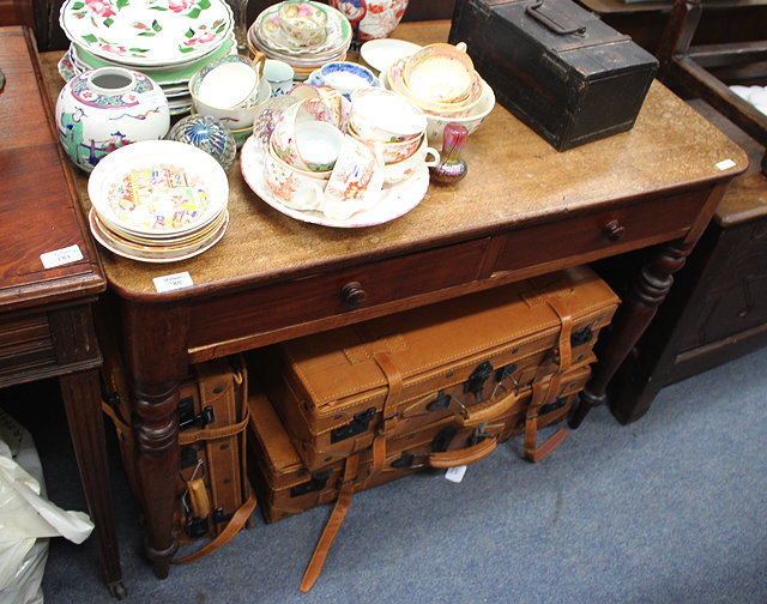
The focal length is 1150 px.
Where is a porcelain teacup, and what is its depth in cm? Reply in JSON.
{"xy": [352, 181], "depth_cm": 160.7}
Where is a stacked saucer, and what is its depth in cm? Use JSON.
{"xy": [158, 201], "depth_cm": 155.9}
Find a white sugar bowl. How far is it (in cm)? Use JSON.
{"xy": [109, 113], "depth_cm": 157.1}
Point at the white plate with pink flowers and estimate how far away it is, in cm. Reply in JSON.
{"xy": [367, 217], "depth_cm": 162.4}
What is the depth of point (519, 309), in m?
2.09
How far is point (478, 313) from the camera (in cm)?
206.2
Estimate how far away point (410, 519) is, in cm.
222.9
